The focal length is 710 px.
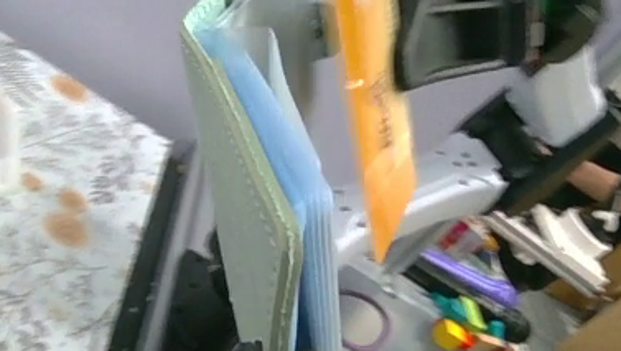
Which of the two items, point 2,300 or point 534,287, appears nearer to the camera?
point 2,300

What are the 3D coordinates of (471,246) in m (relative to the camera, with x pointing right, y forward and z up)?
(0.250, 1.113, -0.113)

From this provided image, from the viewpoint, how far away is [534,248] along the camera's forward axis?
4.624 feet

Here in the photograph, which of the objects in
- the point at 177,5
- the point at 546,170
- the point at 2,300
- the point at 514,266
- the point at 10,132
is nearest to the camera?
the point at 2,300

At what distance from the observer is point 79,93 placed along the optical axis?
0.769 metres

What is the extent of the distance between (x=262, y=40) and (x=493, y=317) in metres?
0.910

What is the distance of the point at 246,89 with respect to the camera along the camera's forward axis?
0.451 feet

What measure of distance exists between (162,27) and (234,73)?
0.681 m

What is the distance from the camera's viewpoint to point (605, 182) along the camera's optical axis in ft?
4.748

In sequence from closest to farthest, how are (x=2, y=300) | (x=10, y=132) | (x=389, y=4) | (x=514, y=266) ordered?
(x=389, y=4), (x=2, y=300), (x=10, y=132), (x=514, y=266)

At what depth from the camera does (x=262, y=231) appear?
0.403ft

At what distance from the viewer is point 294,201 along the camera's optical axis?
0.116m

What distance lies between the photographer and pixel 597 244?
1467mm

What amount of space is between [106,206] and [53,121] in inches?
4.36

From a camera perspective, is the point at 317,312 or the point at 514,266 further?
the point at 514,266

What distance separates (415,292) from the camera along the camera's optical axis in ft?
3.123

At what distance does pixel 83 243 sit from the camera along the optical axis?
1.973ft

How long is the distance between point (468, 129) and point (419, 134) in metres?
0.207

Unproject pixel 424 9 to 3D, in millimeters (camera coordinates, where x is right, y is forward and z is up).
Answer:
(37, 245, 54)

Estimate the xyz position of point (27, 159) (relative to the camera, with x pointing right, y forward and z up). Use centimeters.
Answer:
(-25.6, 63.4, 1.4)

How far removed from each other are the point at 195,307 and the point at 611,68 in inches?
20.85

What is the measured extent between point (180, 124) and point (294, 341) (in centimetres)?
75.0
